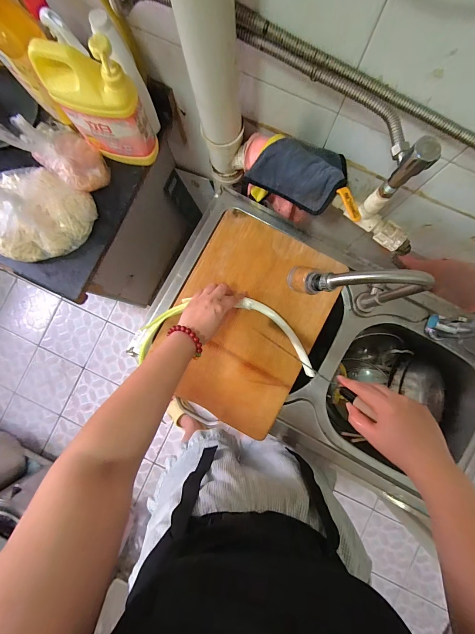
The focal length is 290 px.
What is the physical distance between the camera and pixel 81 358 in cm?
135.4

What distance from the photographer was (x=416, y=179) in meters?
0.541

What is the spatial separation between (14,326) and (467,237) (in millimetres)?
1755

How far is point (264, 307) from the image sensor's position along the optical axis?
1.857ft

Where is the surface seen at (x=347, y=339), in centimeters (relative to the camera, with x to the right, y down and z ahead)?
(23.3, 4.7, 60.8)

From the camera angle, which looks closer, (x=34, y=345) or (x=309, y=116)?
(x=309, y=116)

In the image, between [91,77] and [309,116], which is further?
[309,116]

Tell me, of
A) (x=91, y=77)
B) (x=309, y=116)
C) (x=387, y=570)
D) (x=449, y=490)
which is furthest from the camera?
(x=387, y=570)

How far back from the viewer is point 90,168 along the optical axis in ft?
1.941

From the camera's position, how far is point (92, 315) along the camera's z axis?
138.1 centimetres

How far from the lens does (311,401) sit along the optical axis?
0.604 meters

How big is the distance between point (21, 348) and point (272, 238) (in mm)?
1379

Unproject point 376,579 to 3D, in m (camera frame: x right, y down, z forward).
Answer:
(0.619, 1.167, 1.276)

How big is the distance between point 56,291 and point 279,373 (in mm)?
515

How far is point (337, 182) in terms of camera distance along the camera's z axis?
490mm

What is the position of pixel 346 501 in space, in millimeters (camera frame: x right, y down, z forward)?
(505, 855, 1333)

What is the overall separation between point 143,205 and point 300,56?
2.019 feet

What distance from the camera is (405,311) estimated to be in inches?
23.48

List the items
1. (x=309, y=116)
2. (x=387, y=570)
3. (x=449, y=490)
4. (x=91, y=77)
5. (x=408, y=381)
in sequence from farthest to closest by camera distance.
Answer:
(x=387, y=570)
(x=408, y=381)
(x=309, y=116)
(x=91, y=77)
(x=449, y=490)

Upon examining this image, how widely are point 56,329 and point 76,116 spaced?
114.0 centimetres

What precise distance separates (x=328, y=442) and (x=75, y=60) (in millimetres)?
782

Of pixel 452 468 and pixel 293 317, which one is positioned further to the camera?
pixel 293 317

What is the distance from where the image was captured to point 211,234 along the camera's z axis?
0.607 metres
